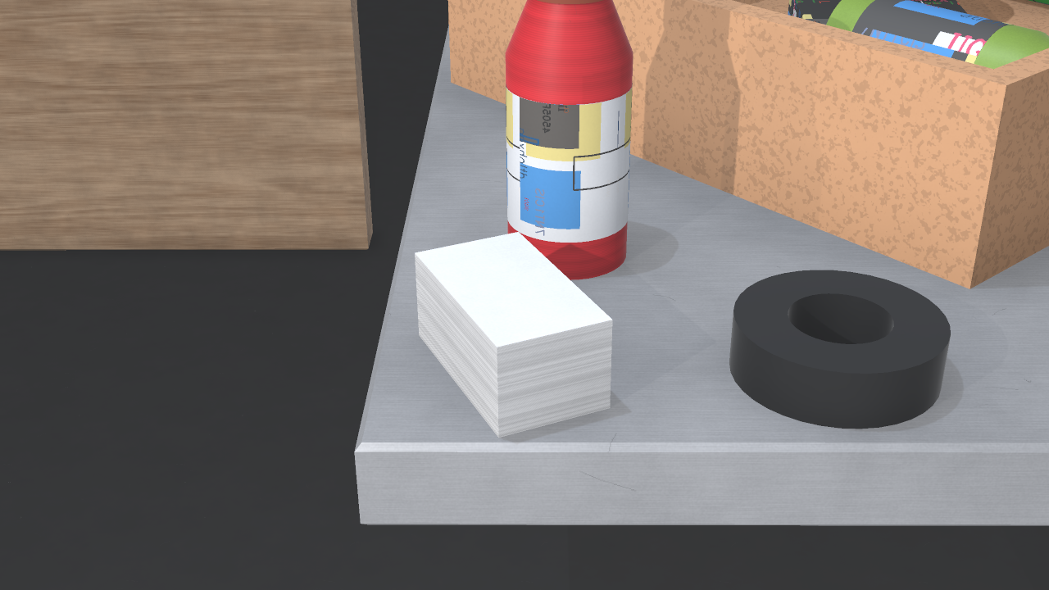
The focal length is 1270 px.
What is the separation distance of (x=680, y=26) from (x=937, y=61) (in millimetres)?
115

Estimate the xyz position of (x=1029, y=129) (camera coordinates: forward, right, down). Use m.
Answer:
(0.436, 0.173, -0.057)

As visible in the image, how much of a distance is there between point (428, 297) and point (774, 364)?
0.110 meters

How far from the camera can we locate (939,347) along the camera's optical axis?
377 millimetres

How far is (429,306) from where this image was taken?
0.407 meters

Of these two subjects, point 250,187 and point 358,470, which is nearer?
point 358,470

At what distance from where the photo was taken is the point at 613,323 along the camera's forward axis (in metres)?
0.430

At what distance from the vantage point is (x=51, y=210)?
2.342 metres

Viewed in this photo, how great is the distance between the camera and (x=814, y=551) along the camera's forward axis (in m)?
1.608

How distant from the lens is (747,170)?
51.4 centimetres

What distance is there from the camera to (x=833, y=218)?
0.487 m

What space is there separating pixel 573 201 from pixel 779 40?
0.354 feet

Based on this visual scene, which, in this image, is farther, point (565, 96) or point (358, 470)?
point (565, 96)

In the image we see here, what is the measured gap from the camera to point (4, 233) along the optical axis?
2365mm

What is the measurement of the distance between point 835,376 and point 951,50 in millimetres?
253

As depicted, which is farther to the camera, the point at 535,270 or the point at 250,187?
the point at 250,187

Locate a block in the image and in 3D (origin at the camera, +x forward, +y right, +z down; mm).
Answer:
(514,333), at (363, -3, 11)

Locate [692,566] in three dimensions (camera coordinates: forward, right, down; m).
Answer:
(1.583, 0.208, 0.338)
